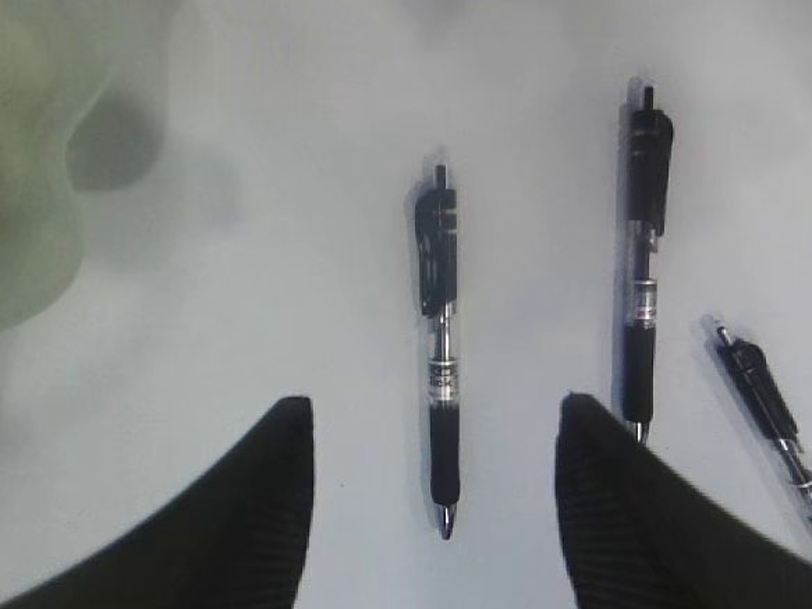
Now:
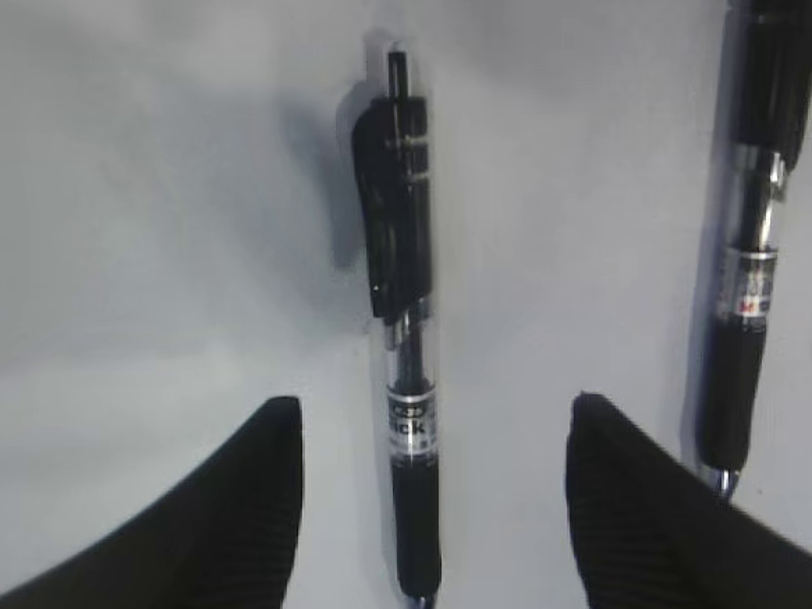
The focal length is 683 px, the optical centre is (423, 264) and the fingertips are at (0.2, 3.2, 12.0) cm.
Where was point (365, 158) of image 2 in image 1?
[421, 221]
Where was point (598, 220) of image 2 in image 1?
[554, 263]
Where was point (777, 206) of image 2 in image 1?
[654, 256]
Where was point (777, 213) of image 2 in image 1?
[654, 260]
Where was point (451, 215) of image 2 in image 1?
[469, 257]
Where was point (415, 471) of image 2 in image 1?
[445, 413]
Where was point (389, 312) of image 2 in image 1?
[431, 311]
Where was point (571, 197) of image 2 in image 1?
[538, 248]
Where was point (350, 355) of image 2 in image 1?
[404, 340]
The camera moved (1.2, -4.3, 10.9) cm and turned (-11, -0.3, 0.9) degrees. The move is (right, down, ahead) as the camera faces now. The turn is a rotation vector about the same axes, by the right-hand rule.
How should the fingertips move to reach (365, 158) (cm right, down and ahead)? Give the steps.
In image 1: (421, 221)
Lens distortion: small
Without the rotation = (421, 221) rotated by (11, 0.3, -0.9) degrees = (423, 86)
Parallax in y = 86 - 158 = -72 px
Pixels from centre = 86 - 264 = -178 px
Depth = (focal length · move down - pixels from centre · move ahead) / parallax = (683 · (-4.3) - (-178) · 10.9) / (-72) = (-2936.9 - (-1940.2)) / (-72) = -996.7 / (-72) = 13.8 cm
Right of the camera = (x - centre x) · depth / focal length = (365 - 423) · 13.8 / 683 = -1.2 cm
Down from the camera = (y - centre y) · depth / focal length = (158 - 264) · 13.8 / 683 = -2.1 cm
Offset = (right, down, depth) - fingertips = (-1.2, -2.1, 13.8) - (0.2, 3.2, 12.0) = (-1.4, -5.3, 1.8) cm
Would closing now pinch that exact spot? no
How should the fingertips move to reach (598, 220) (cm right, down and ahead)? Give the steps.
In image 1: (554, 263)
Lens distortion: small
Without the rotation = (554, 263) rotated by (11, 0.3, -0.9) degrees = (559, 128)
Parallax in y = 128 - 220 = -92 px
Pixels from centre = 128 - 264 = -136 px
Depth = (focal length · move down - pixels from centre · move ahead) / parallax = (683 · (-4.3) - (-136) · 10.9) / (-92) = (-2936.9 - (-1482.4)) / (-92) = -1454.5 / (-92) = 15.8 cm
Right of the camera = (x - centre x) · depth / focal length = (598 - 423) · 15.8 / 683 = 4.0 cm
Down from the camera = (y - centre y) · depth / focal length = (220 - 264) · 15.8 / 683 = -1.0 cm
Offset = (right, down, depth) - fingertips = (4.0, -1.0, 15.8) - (0.2, 3.2, 12.0) = (3.8, -4.2, 3.8) cm
Would closing now pinch that exact spot? no
